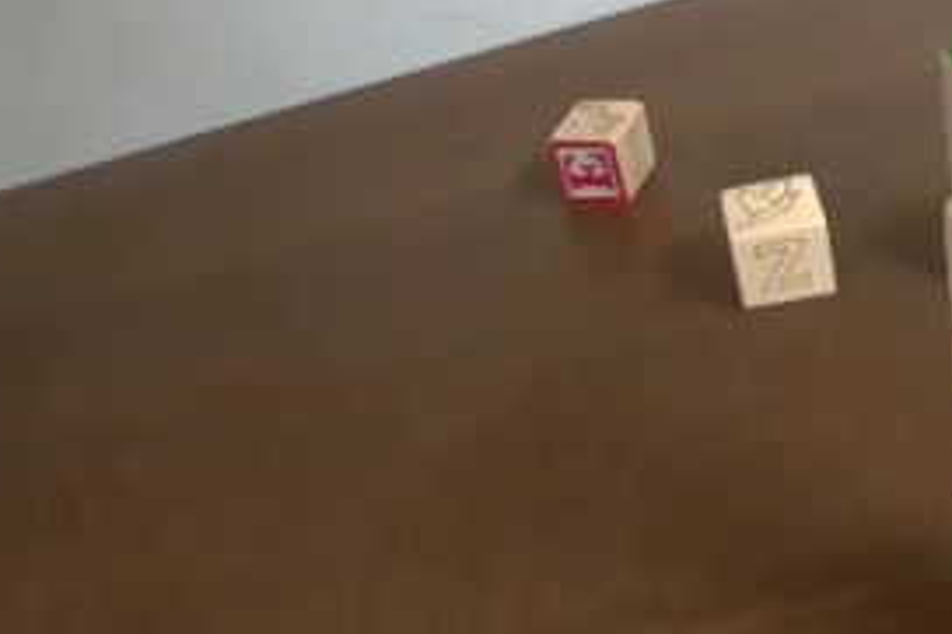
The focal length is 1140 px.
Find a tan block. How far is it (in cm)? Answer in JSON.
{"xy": [771, 208], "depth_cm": 37.1}
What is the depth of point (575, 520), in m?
0.325
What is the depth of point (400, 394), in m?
0.397
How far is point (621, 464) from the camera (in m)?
0.338
